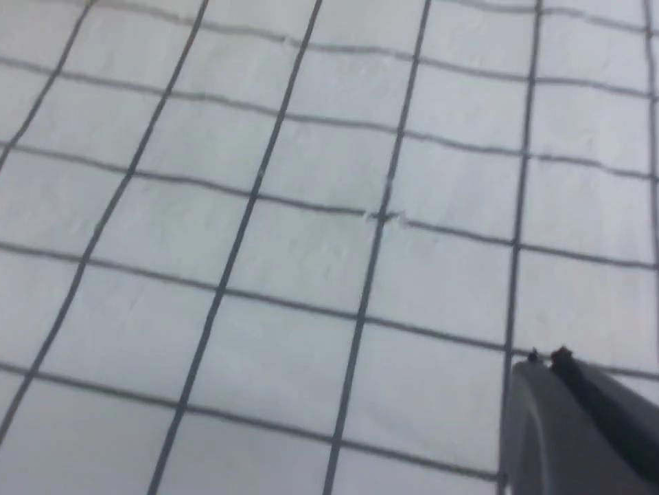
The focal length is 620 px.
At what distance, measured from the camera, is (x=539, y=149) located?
25.0 cm

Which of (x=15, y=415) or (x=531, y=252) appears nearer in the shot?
(x=15, y=415)

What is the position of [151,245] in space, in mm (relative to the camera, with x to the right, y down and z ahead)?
(-65, -1, 224)

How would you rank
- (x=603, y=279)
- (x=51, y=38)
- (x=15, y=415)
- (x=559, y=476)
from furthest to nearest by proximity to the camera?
(x=51, y=38)
(x=603, y=279)
(x=15, y=415)
(x=559, y=476)

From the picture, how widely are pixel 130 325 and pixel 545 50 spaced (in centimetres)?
20.6

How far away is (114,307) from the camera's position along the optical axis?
212 mm

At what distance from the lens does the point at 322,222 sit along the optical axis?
0.231 meters

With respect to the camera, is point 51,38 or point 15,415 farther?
point 51,38

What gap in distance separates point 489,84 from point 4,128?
7.87 inches

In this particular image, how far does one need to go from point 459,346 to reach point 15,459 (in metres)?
0.145

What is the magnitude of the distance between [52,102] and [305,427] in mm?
169

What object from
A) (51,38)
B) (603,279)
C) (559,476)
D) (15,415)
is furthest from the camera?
(51,38)

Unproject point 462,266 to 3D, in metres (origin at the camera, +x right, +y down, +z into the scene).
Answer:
(0.047, 0.007, 0.224)

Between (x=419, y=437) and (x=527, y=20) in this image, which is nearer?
(x=419, y=437)

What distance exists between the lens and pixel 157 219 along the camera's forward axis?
229 millimetres

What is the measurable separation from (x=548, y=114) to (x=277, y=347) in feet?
0.480

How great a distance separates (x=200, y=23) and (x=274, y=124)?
0.066 meters

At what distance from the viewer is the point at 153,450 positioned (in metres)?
0.189

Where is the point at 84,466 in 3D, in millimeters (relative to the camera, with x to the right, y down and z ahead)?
(-74, 67, 185)

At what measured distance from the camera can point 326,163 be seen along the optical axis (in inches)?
9.61

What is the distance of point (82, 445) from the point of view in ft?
0.618

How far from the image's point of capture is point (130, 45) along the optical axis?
27.0 cm

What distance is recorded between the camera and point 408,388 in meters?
0.202
